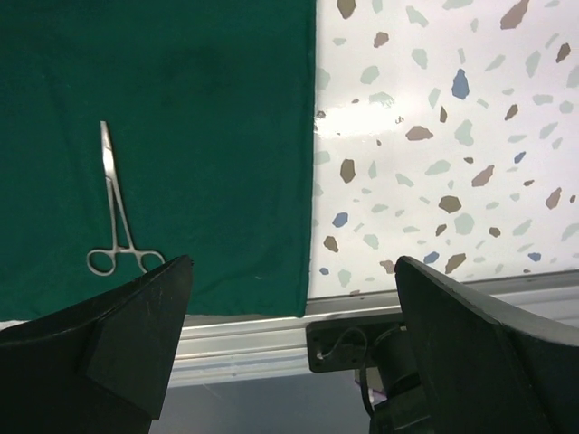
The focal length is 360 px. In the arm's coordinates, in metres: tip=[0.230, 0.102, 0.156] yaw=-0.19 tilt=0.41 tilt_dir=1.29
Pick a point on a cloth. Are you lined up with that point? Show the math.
Cloth: pixel (200, 86)
Where the gripper would land: (288, 162)
Error right in the picture ≈ -0.061 m
Error up in the picture ≈ 0.058 m
Picture right, in the arm's axes = (cos(yaw), sin(yaw)) = (cos(-0.19), sin(-0.19)) = (0.982, -0.189)
Picture up, in the arm's axes = (-sin(yaw), cos(yaw)) = (0.189, 0.982)
Move = error right · picture right + error up · picture up = -0.061 · (0.982, -0.189) + 0.058 · (0.189, 0.982) = (-0.049, 0.068) m
Target = tip + move = (0.230, 0.102) + (-0.049, 0.068) = (0.181, 0.170) m
Length of the move = √((-0.049)² + 0.068²) = 0.084 m
Lined up (within 0.02 m)? 0.084 ≥ 0.02, so no
